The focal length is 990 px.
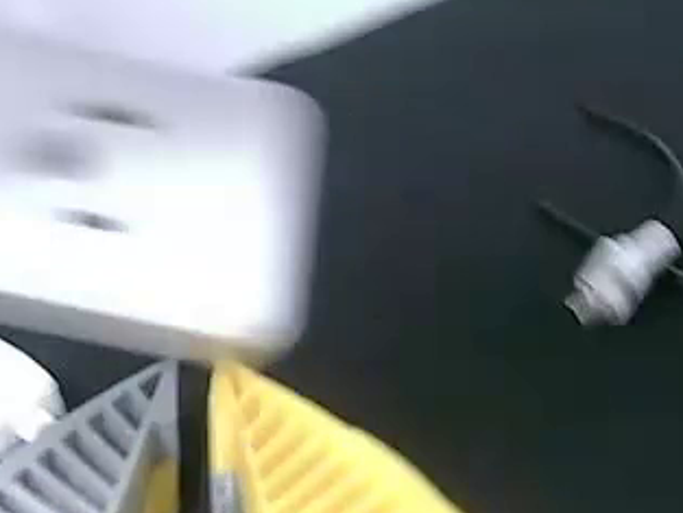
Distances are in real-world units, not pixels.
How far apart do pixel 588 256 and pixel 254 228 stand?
0.275 meters

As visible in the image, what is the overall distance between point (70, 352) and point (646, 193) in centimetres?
23.6

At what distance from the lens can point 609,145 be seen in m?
0.452

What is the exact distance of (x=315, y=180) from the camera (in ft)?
1.473

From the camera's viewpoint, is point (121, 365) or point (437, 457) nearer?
point (437, 457)

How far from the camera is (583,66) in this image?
0.523 metres

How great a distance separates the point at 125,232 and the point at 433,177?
1.076 feet

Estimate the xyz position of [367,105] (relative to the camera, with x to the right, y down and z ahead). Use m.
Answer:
(0.013, -0.077, 0.509)

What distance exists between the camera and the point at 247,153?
0.131 m

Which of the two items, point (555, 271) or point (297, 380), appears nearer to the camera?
point (297, 380)

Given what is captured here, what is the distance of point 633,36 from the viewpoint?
0.550 metres

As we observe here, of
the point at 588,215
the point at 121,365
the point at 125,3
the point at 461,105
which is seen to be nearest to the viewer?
the point at 121,365

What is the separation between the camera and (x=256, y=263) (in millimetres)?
125

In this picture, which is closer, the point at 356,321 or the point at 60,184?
the point at 60,184

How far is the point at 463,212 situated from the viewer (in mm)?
416

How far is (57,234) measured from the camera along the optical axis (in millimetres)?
118

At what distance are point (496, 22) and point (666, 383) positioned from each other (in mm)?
317

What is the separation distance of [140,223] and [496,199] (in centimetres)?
31.3

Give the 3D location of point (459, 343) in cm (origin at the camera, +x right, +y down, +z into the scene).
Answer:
(4.0, 2.9, 34.5)

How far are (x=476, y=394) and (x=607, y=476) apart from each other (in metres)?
0.048

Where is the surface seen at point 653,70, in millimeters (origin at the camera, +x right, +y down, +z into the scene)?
(155, -93, 512)

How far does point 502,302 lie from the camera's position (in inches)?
14.27

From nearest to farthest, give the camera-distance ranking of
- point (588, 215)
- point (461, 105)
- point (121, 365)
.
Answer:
point (121, 365) → point (588, 215) → point (461, 105)
